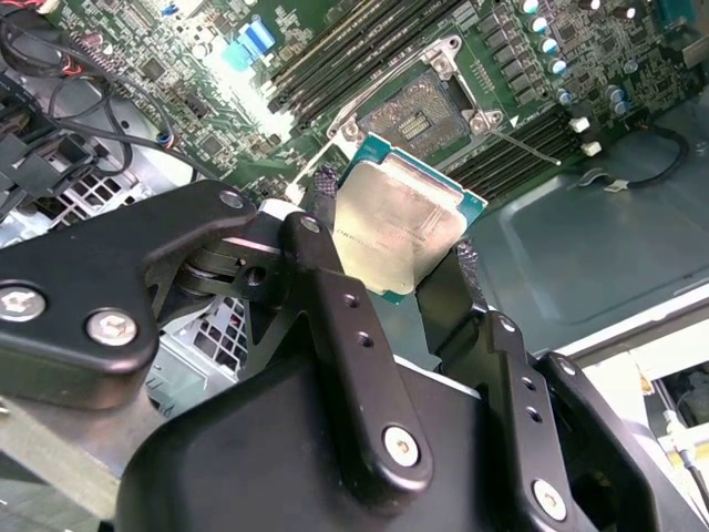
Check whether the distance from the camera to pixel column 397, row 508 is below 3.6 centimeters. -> No.
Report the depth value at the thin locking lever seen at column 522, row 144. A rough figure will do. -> 30 centimeters.
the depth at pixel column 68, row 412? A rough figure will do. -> 6 centimeters.
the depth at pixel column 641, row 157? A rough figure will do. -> 27 centimeters.
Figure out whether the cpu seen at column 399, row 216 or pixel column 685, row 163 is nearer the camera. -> The cpu seen at column 399, row 216.
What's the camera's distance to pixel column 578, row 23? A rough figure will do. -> 26 centimeters.
